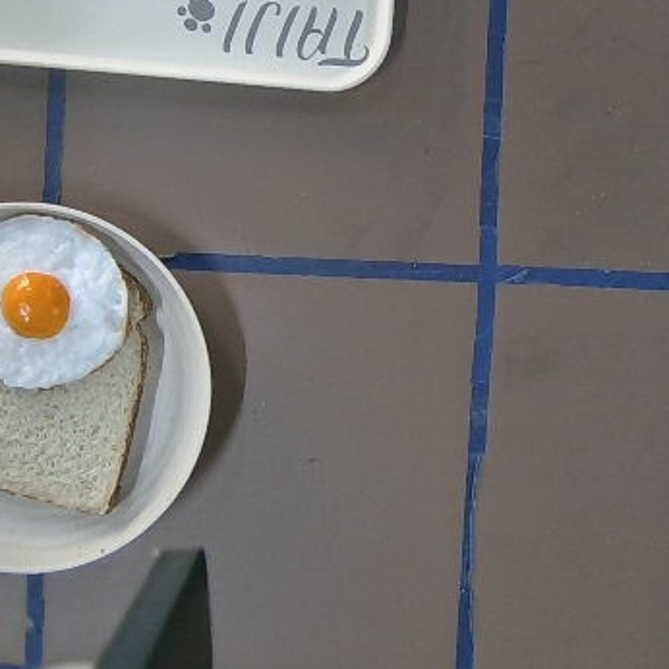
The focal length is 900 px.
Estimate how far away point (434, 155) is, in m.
0.504
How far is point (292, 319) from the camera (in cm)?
50.6
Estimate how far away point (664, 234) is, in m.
0.506
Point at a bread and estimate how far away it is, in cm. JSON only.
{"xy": [51, 443], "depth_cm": 48.8}
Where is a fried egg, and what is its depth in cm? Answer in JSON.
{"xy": [43, 287], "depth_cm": 47.2}
